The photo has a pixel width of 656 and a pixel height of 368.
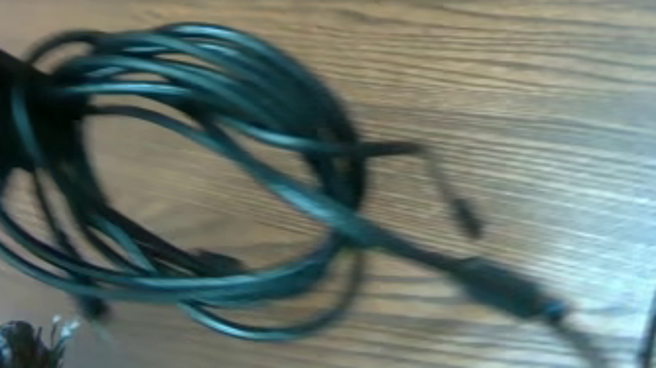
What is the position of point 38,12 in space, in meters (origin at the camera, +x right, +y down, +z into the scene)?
(-0.281, -0.168, 0.629)

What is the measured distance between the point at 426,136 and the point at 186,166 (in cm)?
18.6

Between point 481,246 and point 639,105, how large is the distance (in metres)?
0.113

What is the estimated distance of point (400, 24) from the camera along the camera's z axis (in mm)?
412

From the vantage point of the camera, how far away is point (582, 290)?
0.316 meters

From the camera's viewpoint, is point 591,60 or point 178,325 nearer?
point 591,60

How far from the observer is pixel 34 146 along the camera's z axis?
0.702 feet

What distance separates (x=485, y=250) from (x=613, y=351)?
8.0 centimetres

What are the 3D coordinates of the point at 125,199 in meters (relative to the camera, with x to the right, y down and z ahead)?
(-0.151, 0.011, 0.494)

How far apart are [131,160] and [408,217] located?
23.9cm

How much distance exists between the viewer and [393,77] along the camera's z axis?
405 millimetres

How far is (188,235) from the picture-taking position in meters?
0.453

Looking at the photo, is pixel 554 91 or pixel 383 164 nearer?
pixel 554 91

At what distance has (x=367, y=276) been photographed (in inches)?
14.85

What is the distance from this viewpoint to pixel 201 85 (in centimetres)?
19.6

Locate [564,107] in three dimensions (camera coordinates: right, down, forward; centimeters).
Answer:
(13.2, -4.3, 34.4)

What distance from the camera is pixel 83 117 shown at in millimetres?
231

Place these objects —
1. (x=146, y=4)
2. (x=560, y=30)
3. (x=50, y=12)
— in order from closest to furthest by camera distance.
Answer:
1. (x=560, y=30)
2. (x=146, y=4)
3. (x=50, y=12)

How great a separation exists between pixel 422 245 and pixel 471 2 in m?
0.155

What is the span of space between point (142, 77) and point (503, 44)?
0.240 metres

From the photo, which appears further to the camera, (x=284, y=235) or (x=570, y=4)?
(x=284, y=235)

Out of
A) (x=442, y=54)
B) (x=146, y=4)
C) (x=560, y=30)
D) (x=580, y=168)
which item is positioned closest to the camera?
(x=580, y=168)

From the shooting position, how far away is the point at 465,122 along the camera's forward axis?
0.371 m
